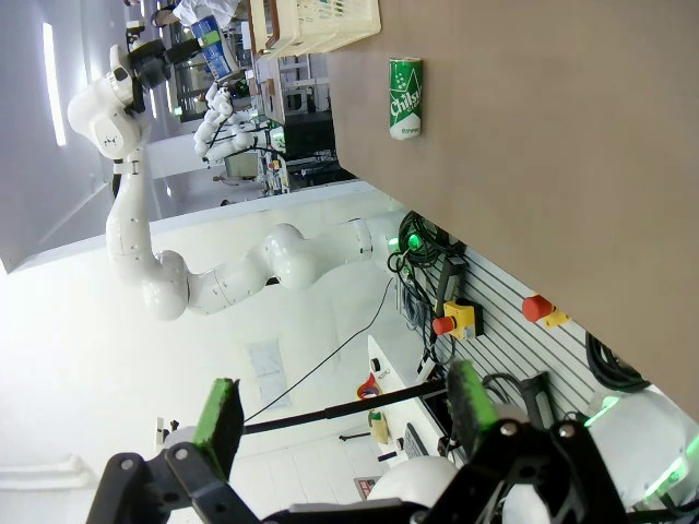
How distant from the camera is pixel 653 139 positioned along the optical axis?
0.801 feet

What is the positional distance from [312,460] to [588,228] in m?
2.675

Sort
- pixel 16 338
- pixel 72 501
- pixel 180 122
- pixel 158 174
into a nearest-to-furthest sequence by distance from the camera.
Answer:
pixel 16 338, pixel 72 501, pixel 158 174, pixel 180 122

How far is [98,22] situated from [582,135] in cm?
487.0

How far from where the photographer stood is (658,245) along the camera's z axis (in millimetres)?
267

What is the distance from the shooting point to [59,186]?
2.411 meters

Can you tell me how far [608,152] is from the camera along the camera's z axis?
0.297 m

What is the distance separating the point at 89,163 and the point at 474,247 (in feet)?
12.096

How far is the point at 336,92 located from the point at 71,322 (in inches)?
72.70

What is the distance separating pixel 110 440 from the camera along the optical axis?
211.5 cm

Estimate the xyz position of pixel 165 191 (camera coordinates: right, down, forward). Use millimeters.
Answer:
(-2871, -1232, 5650)

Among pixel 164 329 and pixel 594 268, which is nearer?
pixel 594 268

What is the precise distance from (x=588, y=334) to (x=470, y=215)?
9.87 inches

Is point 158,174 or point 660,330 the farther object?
point 158,174

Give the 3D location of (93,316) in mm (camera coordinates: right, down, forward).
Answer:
(-1370, 248, 1801)

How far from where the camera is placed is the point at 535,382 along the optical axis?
636 mm

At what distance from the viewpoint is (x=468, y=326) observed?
0.824m

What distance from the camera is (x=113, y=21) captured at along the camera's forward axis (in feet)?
11.745

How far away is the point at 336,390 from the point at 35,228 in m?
2.291

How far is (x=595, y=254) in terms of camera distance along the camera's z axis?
1.132ft

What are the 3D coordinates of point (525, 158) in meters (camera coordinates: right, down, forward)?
(0.206, -0.129, 0.412)

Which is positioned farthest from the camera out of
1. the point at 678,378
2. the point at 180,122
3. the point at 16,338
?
the point at 180,122

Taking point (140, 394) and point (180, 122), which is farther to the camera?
point (180, 122)
